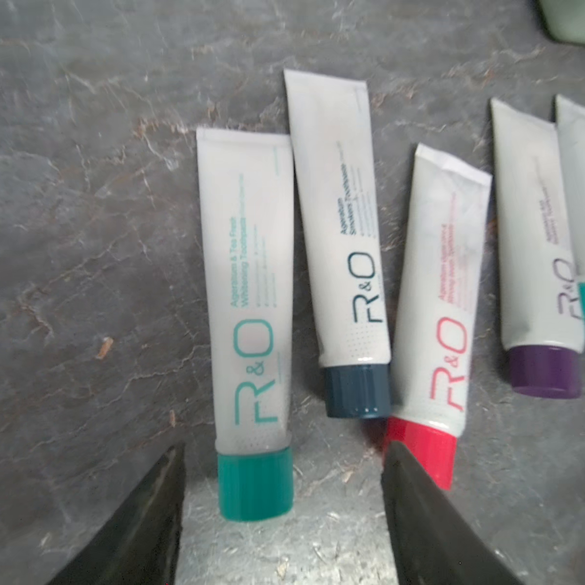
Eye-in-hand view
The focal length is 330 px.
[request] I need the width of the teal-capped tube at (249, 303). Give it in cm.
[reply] I'd say 3.3 centimeters.
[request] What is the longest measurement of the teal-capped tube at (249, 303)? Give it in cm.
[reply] Around 15.9 centimeters long.
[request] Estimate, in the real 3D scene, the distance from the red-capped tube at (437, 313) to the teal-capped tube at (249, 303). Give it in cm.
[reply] Somewhere around 8.4 centimeters.
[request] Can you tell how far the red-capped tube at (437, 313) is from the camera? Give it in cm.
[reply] Estimated at 14.6 centimeters.
